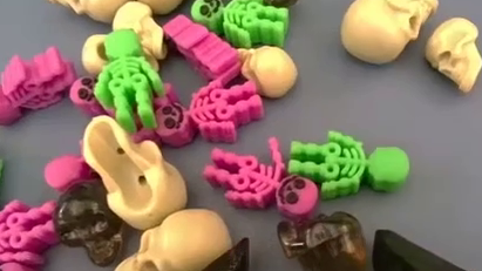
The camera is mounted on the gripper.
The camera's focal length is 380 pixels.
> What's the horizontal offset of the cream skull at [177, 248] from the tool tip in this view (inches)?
left: 1.3 in
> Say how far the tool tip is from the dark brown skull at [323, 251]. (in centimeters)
roughly 1.2 cm
